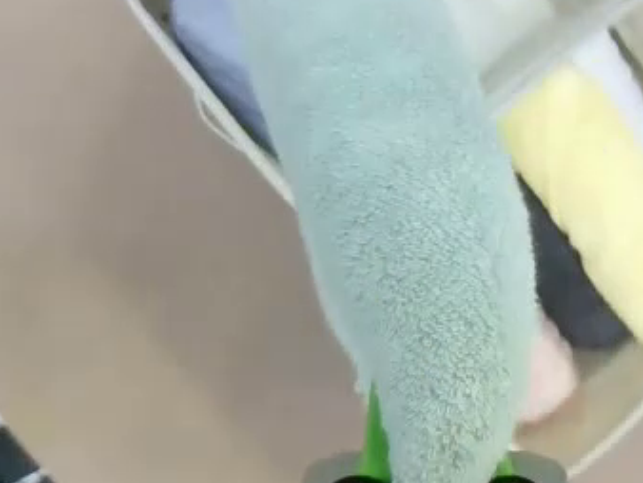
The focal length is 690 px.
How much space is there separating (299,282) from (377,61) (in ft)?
1.418

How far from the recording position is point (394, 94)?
11.9 cm

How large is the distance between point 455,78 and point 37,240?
49.0 centimetres

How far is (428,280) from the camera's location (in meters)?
0.114

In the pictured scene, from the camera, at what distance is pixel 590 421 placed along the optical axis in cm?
44.6

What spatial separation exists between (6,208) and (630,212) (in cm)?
47.6

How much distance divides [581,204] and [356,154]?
347mm

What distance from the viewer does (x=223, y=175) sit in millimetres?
539

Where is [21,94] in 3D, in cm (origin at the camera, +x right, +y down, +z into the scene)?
(-25.0, -11.8, 52.8)

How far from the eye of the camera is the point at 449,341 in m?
0.112

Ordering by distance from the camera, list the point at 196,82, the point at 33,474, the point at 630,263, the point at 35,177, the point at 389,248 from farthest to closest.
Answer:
the point at 33,474, the point at 35,177, the point at 630,263, the point at 196,82, the point at 389,248

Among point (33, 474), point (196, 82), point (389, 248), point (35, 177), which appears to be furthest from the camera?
point (33, 474)

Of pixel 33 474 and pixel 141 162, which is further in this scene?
pixel 33 474

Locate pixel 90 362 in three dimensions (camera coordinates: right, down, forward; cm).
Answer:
(-19.3, 9.9, 54.7)

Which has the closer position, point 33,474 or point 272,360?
point 272,360

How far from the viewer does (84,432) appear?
0.552 meters

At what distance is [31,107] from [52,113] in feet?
0.066

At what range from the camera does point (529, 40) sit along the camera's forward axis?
0.525 metres

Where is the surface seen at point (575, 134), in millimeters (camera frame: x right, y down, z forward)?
(159, -68, 413)

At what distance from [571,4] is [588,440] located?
331mm

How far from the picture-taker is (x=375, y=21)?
12.3 centimetres

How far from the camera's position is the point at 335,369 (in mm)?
555

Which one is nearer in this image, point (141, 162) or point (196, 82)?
point (196, 82)
